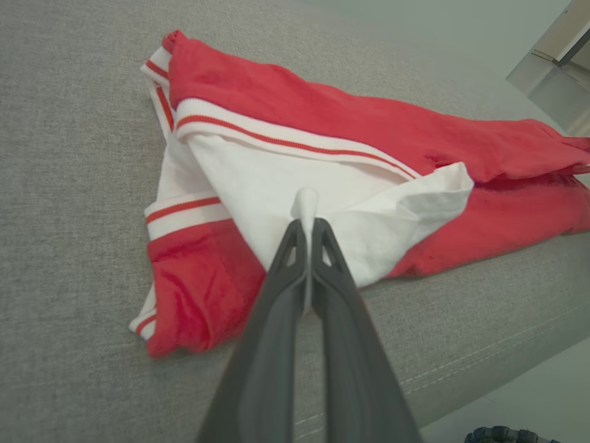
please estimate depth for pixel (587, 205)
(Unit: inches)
Roughly 10.7 inches.
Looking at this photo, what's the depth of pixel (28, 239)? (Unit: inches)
Roughly 4.5 inches.
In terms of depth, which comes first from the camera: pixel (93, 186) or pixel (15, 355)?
Pixel (15, 355).
